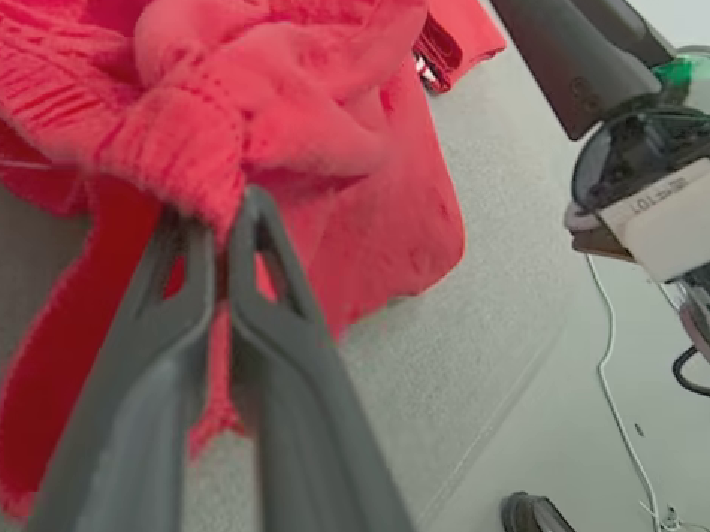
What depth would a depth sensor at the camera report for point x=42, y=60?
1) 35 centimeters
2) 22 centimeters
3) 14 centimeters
3) 14 centimeters
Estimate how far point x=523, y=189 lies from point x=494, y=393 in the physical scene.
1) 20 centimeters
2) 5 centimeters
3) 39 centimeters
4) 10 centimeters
1) 20 centimeters
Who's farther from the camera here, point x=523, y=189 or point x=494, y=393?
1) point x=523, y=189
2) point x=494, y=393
1) point x=523, y=189
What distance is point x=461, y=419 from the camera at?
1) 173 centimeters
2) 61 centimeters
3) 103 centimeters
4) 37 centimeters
4) 37 centimeters
